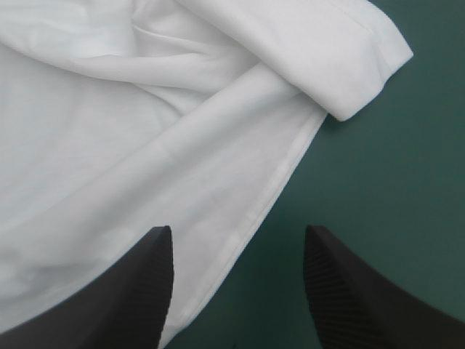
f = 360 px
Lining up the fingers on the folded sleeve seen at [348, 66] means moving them 7 centimeters right and 5 centimeters up.
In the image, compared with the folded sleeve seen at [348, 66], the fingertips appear lower.
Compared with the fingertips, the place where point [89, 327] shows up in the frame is lower.
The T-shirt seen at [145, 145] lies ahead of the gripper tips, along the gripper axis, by 12 centimeters.
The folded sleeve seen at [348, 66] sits 21 centimeters from the camera.
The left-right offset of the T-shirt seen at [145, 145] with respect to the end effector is 6 centimeters left.
